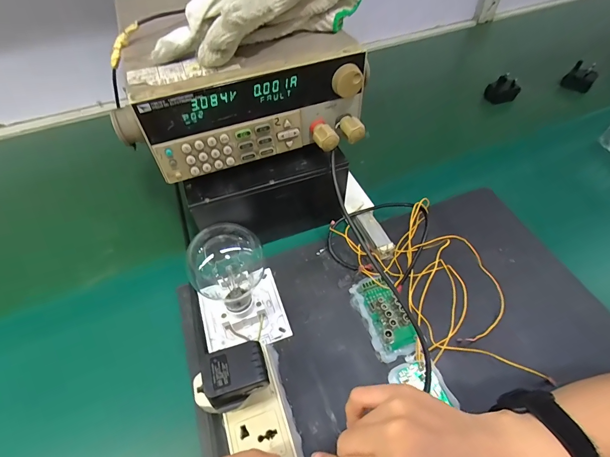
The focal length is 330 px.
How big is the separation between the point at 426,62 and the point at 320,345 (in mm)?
777

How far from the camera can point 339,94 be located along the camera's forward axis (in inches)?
12.59

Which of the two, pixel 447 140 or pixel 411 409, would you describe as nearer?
pixel 411 409

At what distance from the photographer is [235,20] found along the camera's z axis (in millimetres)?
259

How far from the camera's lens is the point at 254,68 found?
289mm

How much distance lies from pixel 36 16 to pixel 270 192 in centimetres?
122.7

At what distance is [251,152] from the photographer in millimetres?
336

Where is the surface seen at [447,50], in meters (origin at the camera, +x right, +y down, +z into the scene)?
(0.337, -0.422, 0.788)

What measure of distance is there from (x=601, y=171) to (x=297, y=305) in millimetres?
501

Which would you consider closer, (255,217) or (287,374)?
(287,374)

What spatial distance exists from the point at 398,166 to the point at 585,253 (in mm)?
531

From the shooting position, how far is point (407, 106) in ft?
3.011

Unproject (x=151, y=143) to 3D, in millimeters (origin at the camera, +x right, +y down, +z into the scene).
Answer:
(-136, -76, 296)

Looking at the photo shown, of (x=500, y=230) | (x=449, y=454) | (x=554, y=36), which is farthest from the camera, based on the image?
(x=554, y=36)

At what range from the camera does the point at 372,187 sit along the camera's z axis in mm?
1109

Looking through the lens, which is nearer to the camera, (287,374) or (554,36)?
(287,374)

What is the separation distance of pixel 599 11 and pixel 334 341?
0.885 meters

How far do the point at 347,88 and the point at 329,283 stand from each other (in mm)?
214

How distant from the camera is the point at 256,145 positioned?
0.333m

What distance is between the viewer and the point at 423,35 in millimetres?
799

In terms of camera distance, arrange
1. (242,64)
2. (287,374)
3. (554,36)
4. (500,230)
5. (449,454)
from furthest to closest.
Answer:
(554,36)
(500,230)
(287,374)
(242,64)
(449,454)

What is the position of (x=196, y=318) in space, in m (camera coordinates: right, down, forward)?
(-0.120, 0.099, 0.367)

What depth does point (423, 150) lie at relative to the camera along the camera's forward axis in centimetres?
92.5
